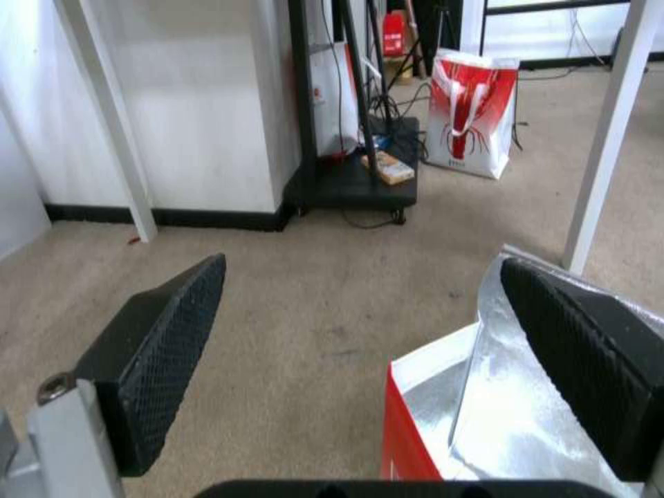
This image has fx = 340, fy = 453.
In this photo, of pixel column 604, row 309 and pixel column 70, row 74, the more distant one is pixel column 70, row 74.
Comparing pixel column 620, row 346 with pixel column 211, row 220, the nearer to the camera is pixel column 620, row 346.
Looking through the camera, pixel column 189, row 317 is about 9.0cm away.
